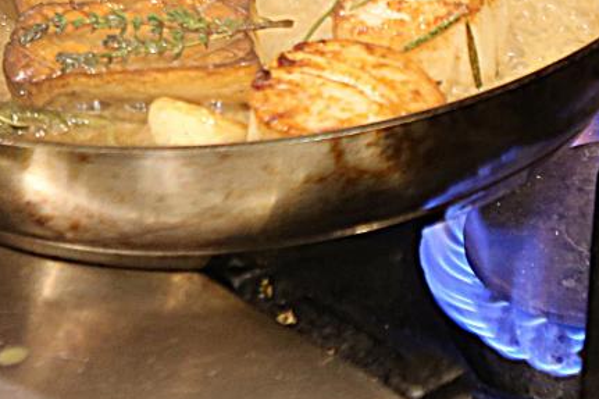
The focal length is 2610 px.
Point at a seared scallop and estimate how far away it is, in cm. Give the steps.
Location: (337, 88)
Edges: (252, 99), (430, 78)
Apparent span = sqrt((430 - 252)**2 + (99 - 78)**2) = 179 px
Physical span ~ 4.2 cm
Depth = focal length * physical span / apparent span = 2610 * 4.2 / 179 = 61.2 cm
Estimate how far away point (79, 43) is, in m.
0.655
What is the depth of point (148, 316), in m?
0.598
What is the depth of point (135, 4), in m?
0.671
